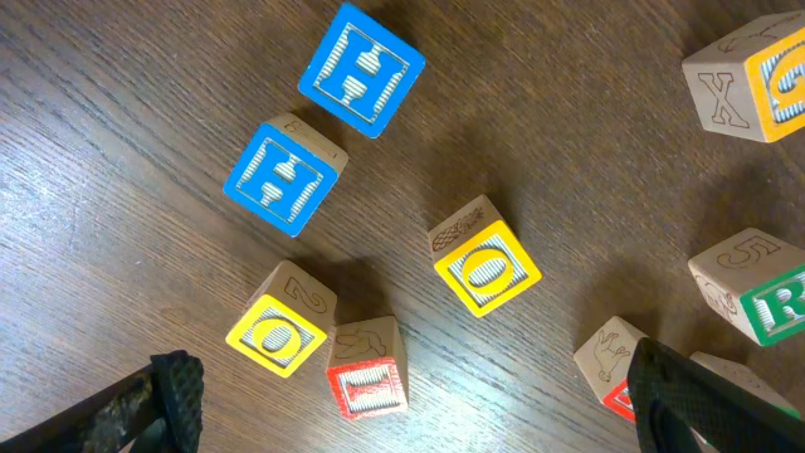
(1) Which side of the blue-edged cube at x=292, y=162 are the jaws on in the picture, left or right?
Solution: right
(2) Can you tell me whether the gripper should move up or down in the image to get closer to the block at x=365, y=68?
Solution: up
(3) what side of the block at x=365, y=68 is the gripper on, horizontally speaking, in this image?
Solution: right
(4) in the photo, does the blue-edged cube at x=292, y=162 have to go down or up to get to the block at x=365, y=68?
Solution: up
